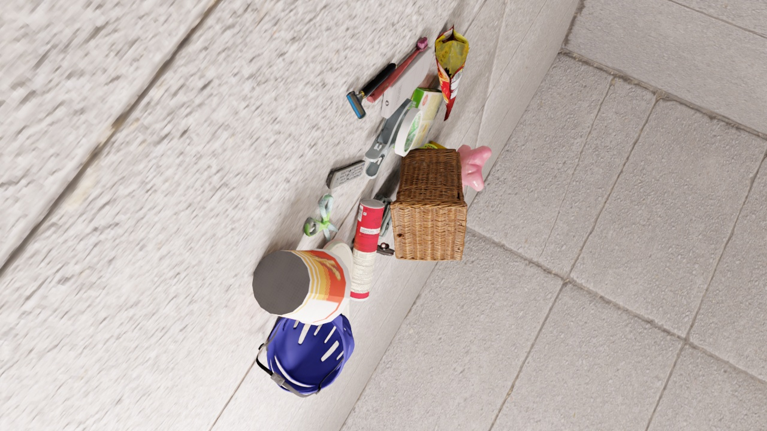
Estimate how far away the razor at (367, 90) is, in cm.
84.3
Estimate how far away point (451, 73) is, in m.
1.101
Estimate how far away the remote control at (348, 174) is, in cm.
94.4
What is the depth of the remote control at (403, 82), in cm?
97.3
